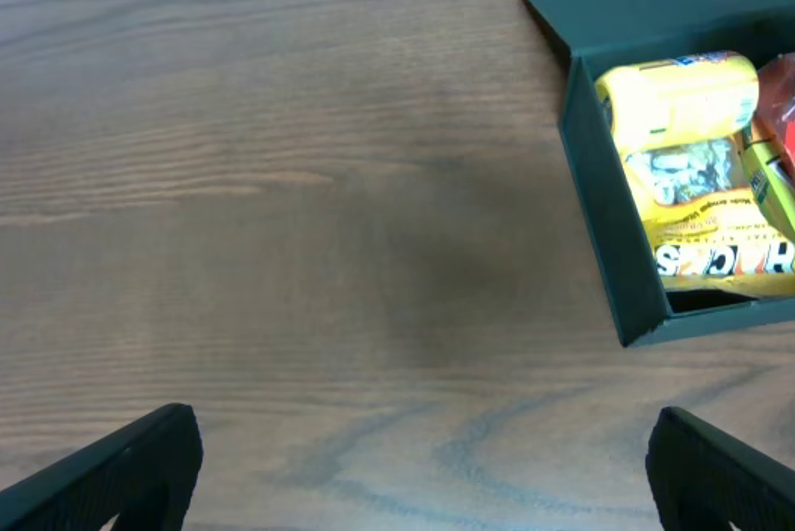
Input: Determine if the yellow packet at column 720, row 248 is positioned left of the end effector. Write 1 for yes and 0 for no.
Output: 0
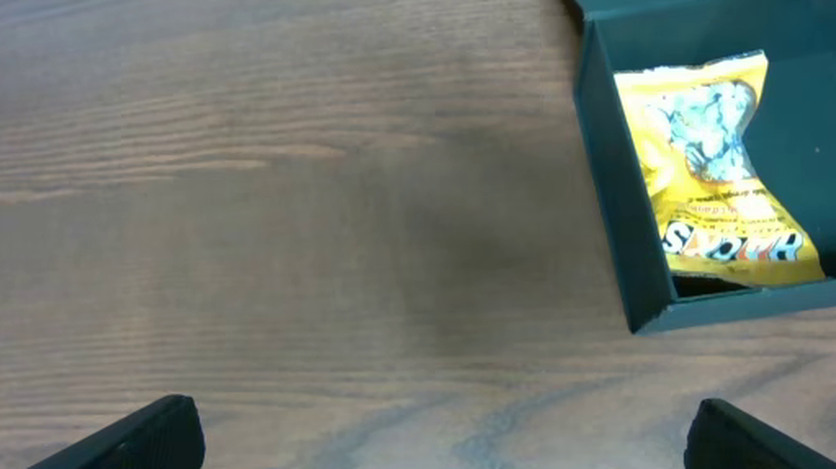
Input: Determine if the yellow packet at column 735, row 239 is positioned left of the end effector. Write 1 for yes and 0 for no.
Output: 0
